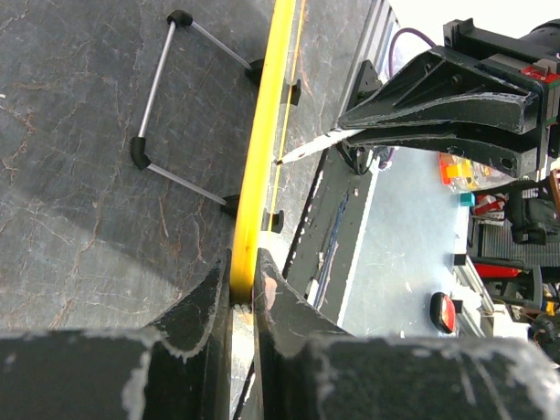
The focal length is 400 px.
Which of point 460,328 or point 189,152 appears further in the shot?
point 460,328

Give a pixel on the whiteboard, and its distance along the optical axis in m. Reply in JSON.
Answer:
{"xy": [267, 125], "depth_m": 0.111}

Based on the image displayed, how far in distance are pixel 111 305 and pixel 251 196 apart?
0.214 m

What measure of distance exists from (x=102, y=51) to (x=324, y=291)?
0.354 meters

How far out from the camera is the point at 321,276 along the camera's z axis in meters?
0.489

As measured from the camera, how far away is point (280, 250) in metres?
0.432

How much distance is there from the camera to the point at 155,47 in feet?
1.078

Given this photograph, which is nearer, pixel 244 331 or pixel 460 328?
pixel 244 331

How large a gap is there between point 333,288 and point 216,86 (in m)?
0.286

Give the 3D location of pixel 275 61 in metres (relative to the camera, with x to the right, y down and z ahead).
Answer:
(-0.002, -0.043, 0.115)

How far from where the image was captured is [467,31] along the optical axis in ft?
0.887

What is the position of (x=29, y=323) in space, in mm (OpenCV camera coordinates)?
(-156, 71, 232)

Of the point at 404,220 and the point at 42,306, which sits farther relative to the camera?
the point at 404,220

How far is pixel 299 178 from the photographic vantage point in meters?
0.477

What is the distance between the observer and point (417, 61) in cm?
28.8

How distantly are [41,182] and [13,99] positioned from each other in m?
0.055

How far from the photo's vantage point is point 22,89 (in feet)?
0.792

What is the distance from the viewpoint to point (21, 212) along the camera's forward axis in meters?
0.235
